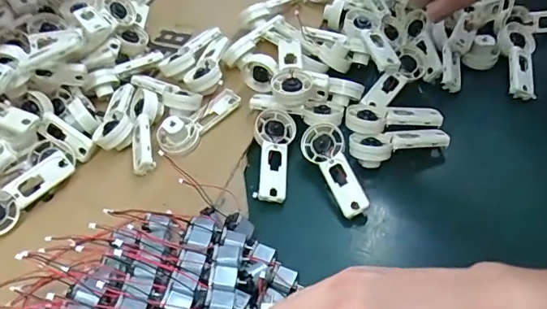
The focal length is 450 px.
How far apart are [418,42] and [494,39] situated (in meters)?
0.077

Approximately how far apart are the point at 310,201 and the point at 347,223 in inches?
1.50

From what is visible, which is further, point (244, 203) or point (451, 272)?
point (244, 203)

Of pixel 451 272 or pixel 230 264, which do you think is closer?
pixel 451 272

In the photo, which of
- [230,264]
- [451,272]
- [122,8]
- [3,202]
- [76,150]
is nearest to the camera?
[451,272]

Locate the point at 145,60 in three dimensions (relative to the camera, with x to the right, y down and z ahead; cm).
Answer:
(-14.2, -10.4, 50.2)

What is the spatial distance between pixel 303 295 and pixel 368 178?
19.4cm

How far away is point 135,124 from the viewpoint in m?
0.442

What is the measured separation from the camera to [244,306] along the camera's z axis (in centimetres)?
32.8

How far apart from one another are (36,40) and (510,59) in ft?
1.605

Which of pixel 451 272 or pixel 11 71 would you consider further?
pixel 11 71

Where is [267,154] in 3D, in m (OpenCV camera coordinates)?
(-0.006, 0.000, 0.418)

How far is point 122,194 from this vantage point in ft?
1.371

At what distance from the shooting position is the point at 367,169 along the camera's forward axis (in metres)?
0.424

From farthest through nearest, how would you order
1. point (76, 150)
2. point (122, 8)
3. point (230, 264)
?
point (122, 8) > point (76, 150) > point (230, 264)

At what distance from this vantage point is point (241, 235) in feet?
1.182

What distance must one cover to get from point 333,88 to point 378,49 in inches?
2.49

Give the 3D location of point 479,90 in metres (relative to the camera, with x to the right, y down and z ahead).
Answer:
(0.218, -0.067, 0.478)

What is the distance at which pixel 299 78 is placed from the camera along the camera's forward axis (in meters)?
0.441

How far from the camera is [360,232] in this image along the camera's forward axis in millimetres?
396

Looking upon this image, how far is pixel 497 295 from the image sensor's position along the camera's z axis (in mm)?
237

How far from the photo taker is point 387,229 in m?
0.397

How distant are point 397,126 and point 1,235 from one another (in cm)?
36.8
